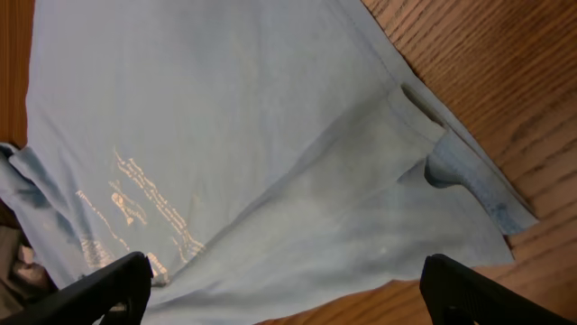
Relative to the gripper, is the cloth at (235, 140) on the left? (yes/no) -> Yes
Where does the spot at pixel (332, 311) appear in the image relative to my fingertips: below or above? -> Below
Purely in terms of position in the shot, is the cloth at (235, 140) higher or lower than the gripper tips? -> Higher
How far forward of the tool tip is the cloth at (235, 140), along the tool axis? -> About 5 in
